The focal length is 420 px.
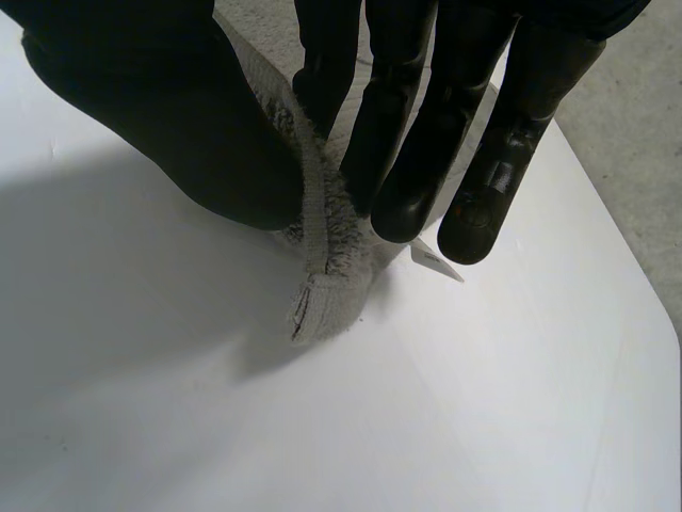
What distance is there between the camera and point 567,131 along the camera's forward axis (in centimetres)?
60.7

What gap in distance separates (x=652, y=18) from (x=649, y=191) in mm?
217

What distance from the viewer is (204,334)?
14.4 cm

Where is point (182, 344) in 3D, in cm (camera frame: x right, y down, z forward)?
(-5.1, 3.0, 13.9)

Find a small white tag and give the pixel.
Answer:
(437, 258)

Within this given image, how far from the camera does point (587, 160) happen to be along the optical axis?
1.985 ft

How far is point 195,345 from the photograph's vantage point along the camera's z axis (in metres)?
0.141

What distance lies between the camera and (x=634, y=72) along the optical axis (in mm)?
541

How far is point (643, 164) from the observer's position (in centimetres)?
56.8

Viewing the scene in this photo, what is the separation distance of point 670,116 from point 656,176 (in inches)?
3.04

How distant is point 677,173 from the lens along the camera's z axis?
0.549 metres

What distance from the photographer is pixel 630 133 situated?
565 mm

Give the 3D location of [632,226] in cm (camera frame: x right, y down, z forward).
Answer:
(42.6, -3.7, 60.0)
